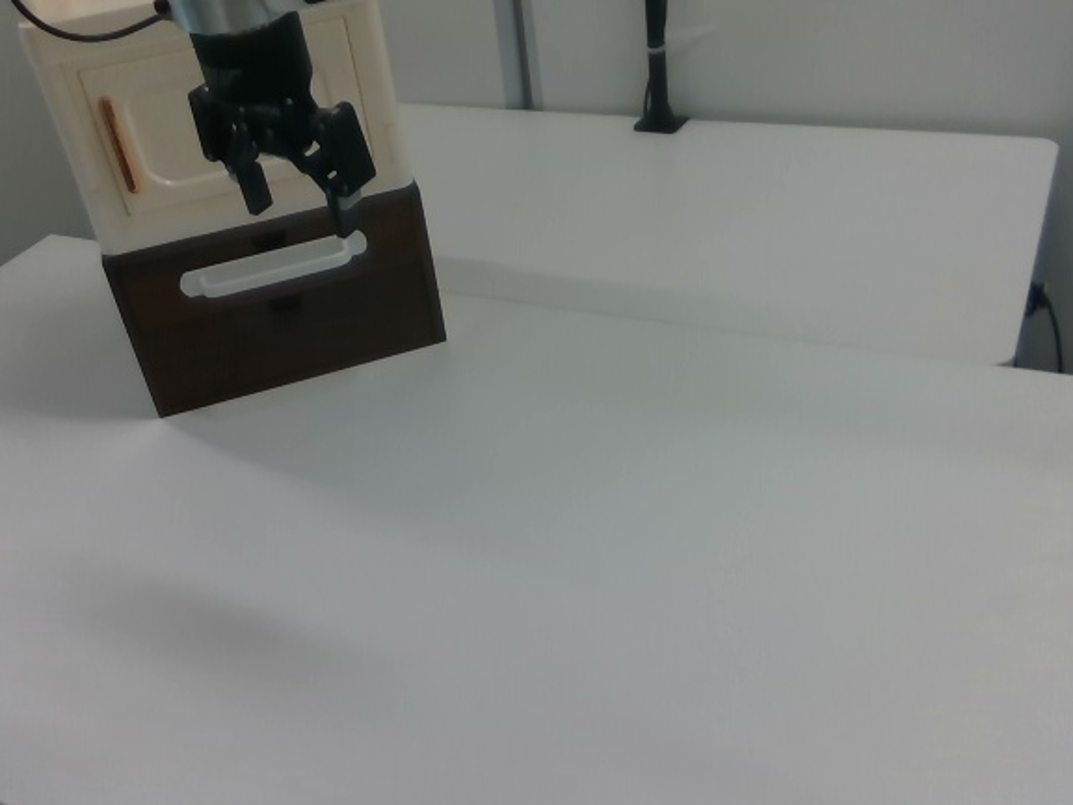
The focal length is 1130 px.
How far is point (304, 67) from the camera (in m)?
0.786
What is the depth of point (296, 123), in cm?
79.4
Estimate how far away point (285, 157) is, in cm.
82.5
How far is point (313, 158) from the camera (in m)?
0.811
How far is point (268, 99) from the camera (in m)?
0.775
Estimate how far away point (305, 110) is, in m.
0.798
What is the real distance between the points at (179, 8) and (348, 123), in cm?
13.3
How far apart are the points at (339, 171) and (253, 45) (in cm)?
10.3
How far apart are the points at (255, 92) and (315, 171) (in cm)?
7.2
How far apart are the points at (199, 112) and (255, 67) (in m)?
0.106
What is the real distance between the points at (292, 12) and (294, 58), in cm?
3.6
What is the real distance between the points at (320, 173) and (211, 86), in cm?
9.5
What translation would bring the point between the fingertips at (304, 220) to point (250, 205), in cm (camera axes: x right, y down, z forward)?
-4.4, -1.3, 1.0
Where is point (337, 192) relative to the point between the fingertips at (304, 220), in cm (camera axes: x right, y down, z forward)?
3.5, -1.3, -6.0
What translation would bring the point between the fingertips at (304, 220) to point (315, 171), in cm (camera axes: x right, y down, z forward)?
1.9, -2.7, -6.4
